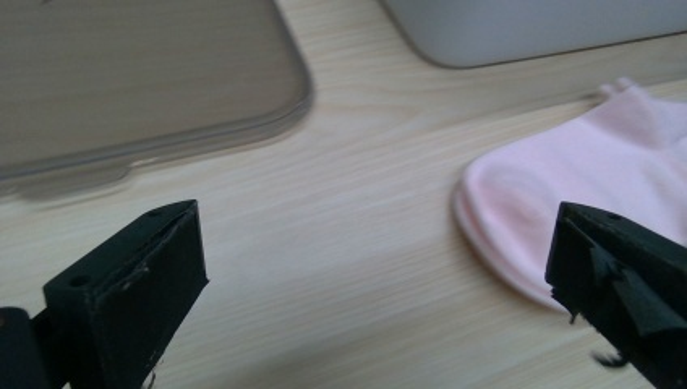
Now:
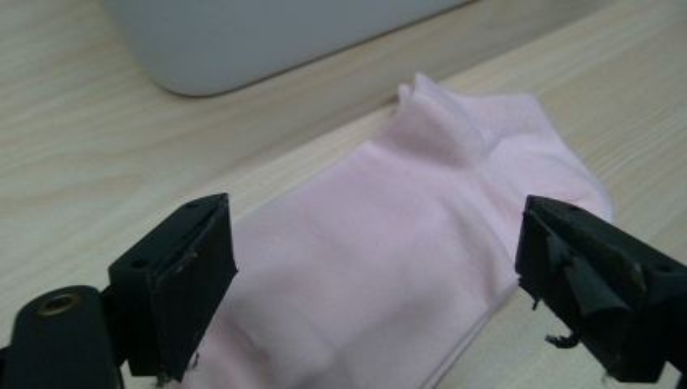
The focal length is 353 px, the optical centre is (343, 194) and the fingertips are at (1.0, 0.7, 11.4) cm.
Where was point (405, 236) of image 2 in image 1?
[613, 185]
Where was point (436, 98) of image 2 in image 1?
[642, 94]
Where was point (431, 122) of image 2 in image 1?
[639, 109]
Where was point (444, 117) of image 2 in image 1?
[648, 109]
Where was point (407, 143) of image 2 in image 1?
[611, 124]
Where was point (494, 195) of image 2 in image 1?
[683, 171]
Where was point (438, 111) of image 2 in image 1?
[645, 103]
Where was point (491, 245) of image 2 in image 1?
[683, 204]
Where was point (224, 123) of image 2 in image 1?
[467, 88]
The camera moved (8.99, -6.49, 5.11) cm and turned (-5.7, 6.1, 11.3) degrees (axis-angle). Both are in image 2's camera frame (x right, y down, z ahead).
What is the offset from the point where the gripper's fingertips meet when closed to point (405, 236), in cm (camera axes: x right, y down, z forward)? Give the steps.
Same point in image 1: (613, 185)
Lens distortion: small
Corrected for the turn = (613, 185) rotated by (5.7, -6.1, -11.3) degrees = (551, 105)
Disparity in x = 551 − 405 = 146 px
Pixels from centre = 551 − 343 = 208 px
Depth = (focal length × move right − pixels from centre × move ahead) ÷ disparity = (353 × 8.99 − 208 × 5.11) ÷ 146 = (3173.47 − 1062.88) ÷ 146 = 2110.59 ÷ 146 = 14.5 cm
Right of the camera = (x − centre x) × depth ÷ focal length = (405 − 343) × 14.5 ÷ 353 = 2.5 cm
Down from the camera = (y − centre y) × depth ÷ focal length = (236 − 194) × 14.5 ÷ 353 = 1.7 cm
From the fingertips = (right, down, depth) − fingertips = (2.5, 1.7, 14.5) − (1.0, 0.7, 11.4) = (1.5, 1.0, 3.1) cm
Between the fingers? no
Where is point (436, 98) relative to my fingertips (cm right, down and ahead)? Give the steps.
Same point in image 1: (642, 94)
Lens distortion: small
Corrected for the turn = (642, 94) rotated by (5.7, -6.1, -11.3) degrees = (566, 13)
Disparity in x = 566 − 436 = 130 px
Pixels from centre = 566 − 343 = 223 px
Depth = (focal length × move right − pixels from centre × move ahead) ÷ disparity = (353 × 8.99 − 223 × 5.11) ÷ 130 = (3173.47 − 1139.53) ÷ 130 = 2033.94 ÷ 130 = 15.6 cm
Right of the camera = (x − centre x) × depth ÷ focal length = (436 − 343) × 15.6 ÷ 353 = 4.1 cm
Down from the camera = (y − centre y) × depth ÷ focal length = (98 − 194) × 15.6 ÷ 353 = -4.2 cm
From the fingertips = (right, down, depth) − fingertips = (4.1, -4.2, 15.6) − (1.0, 0.7, 11.4) = (3.1, -4.9, 4.2) cm
Between the fingers? no
